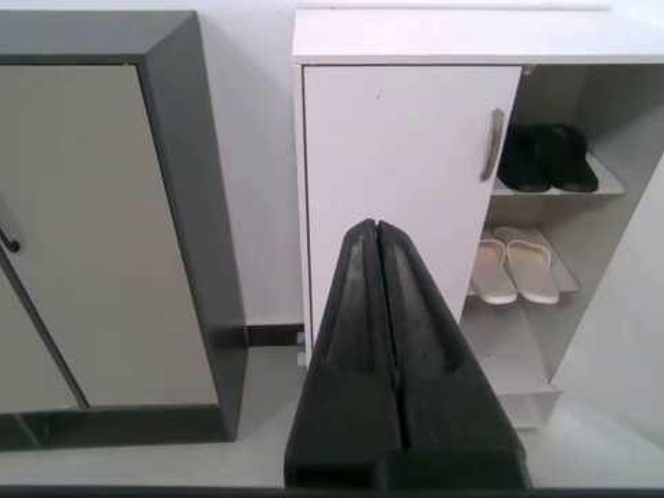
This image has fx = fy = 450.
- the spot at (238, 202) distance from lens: 0.909 meters
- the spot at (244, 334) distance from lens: 1.066 meters
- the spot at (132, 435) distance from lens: 0.923 meters
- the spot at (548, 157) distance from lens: 0.708 meters
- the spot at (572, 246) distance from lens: 0.818 meters
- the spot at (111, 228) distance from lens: 0.603 meters
